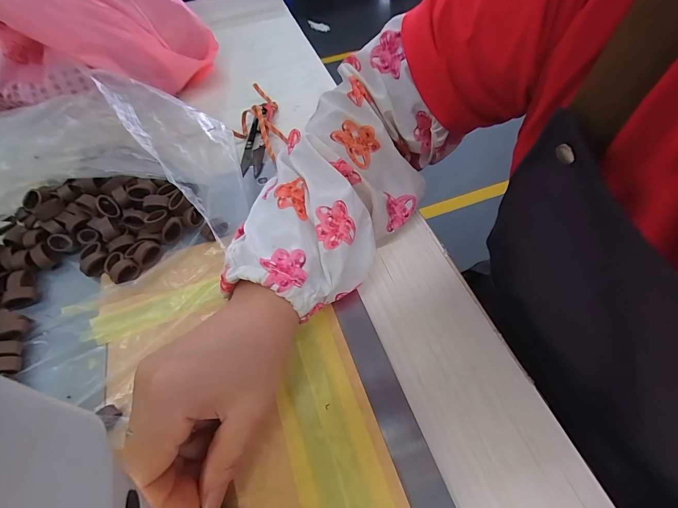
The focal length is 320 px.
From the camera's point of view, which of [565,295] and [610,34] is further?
[565,295]

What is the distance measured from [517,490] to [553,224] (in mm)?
149

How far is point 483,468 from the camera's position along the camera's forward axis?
18.0 cm

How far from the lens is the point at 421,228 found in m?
0.270

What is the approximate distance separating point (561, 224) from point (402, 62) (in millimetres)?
143

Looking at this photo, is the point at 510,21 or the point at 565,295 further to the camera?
the point at 565,295

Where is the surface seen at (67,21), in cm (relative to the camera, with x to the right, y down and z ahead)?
(-25.6, -21.9, 29.9)

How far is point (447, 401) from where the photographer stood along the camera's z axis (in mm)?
200

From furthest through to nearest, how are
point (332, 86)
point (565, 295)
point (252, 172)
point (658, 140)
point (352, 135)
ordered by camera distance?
point (332, 86) → point (252, 172) → point (352, 135) → point (565, 295) → point (658, 140)

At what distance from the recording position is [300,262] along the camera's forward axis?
0.593 feet

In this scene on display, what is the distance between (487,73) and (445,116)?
37 millimetres

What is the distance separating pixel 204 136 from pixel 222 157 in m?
0.025

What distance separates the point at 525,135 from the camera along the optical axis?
0.210m

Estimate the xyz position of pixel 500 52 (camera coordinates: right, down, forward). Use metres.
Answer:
(0.090, -0.113, 0.181)

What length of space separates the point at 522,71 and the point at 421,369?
0.186m

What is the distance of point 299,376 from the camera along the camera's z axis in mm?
202

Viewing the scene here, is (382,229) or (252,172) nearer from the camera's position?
(382,229)

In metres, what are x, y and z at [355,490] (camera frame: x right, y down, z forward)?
(0.008, 0.127, 0.171)

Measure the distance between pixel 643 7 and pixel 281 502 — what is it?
0.943ft

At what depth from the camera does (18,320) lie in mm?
219

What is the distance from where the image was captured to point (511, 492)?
17.4cm

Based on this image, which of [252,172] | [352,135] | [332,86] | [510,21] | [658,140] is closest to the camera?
[658,140]

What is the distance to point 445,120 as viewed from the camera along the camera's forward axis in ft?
0.747
